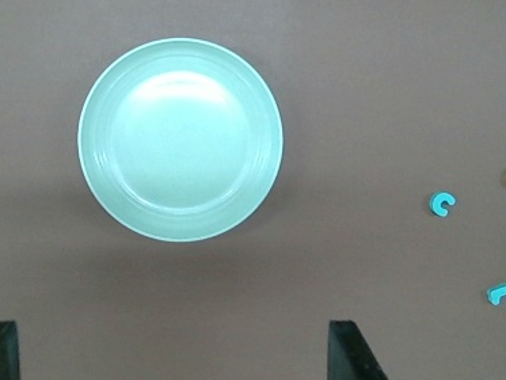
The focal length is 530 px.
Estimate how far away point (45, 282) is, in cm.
53.4
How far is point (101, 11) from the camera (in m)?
0.521
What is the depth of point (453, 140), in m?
0.550
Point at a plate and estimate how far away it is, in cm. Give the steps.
Location: (181, 124)
Edges: (108, 67), (251, 210)
Size in pixels = √((251 − 108)² + (210 − 67)²) = 202 px
True size ≈ 19.6 cm
Distance = focal length × true size ÷ size in pixels = 530 × 19.6 ÷ 202 = 51.4 cm
